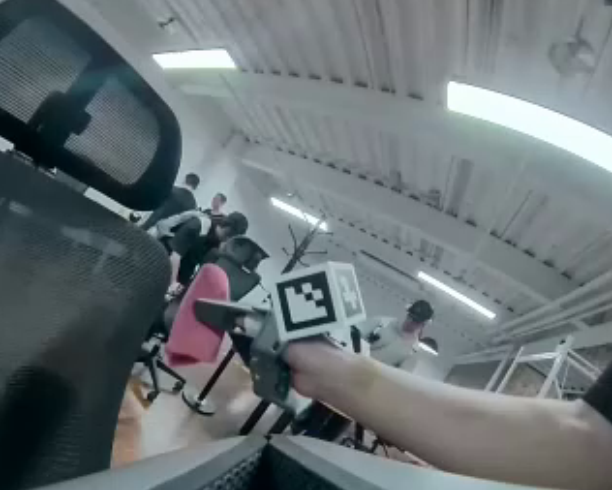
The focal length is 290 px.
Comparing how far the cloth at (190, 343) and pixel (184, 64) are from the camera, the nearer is the cloth at (190, 343).
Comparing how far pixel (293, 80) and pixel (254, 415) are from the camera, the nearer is pixel (254, 415).
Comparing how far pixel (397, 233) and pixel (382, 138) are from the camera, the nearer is pixel (382, 138).
